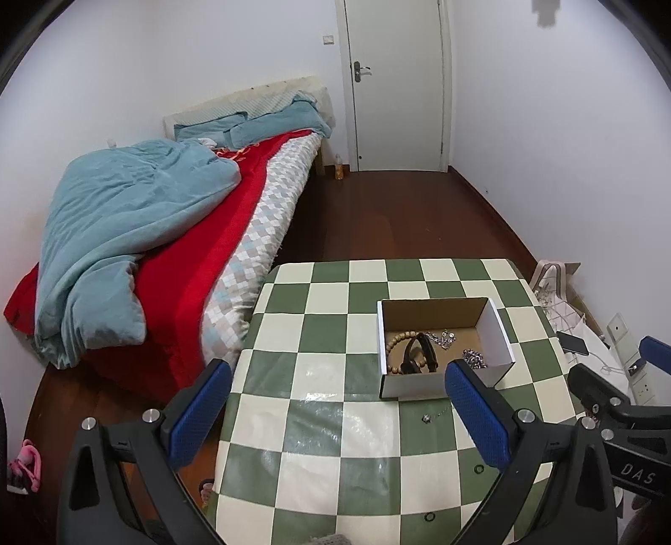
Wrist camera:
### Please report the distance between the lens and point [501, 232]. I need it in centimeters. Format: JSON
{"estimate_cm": 140}

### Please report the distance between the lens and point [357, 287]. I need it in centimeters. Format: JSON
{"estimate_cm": 50}

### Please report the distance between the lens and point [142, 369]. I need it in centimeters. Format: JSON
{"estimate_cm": 46}

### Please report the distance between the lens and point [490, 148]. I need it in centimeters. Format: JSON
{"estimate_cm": 138}

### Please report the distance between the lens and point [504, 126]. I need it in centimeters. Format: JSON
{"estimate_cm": 114}

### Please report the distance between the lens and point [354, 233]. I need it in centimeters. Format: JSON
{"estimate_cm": 147}

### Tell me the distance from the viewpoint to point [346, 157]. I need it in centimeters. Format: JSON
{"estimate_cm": 221}

